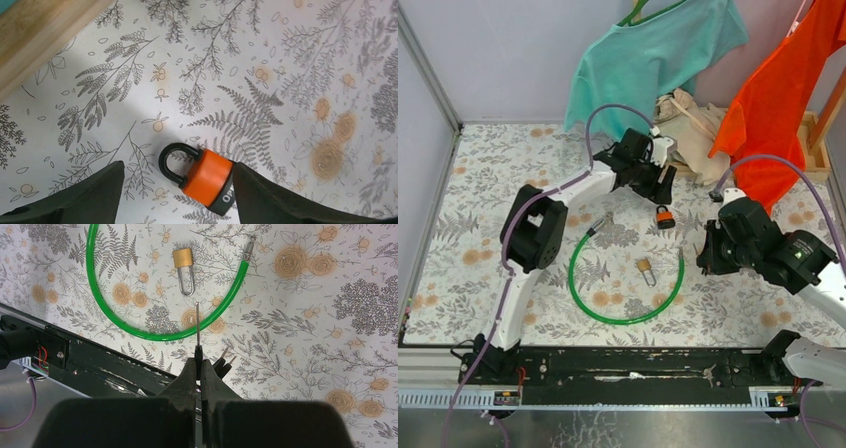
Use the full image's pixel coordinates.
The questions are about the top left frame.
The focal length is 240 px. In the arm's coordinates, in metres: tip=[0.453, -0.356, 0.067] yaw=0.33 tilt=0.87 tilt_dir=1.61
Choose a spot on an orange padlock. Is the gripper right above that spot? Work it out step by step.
Orange padlock: pixel (206, 176)
Where the gripper would land: (161, 156)
Gap right in the picture ≈ 0.035 m
Gap up in the picture ≈ -0.016 m
Picture right, in the arm's axes = (cos(yaw), sin(yaw)) = (cos(0.33), sin(0.33)) = (0.946, 0.324)
Picture up, in the arm's axes = (-sin(yaw), cos(yaw)) = (-0.324, 0.946)
Move = gap right × picture right + gap up × picture up = 0.035 × (0.946, 0.324) + (-0.016) × (-0.324, 0.946) = (0.038, -0.004) m
New position = tip + move = (0.453, -0.356) + (0.038, -0.004) = (0.491, -0.360) m
Length of the move = √(0.038² + (-0.004)²) = 0.038 m
Lined up (within 0.02 m)? 0.038 ≥ 0.02, so no
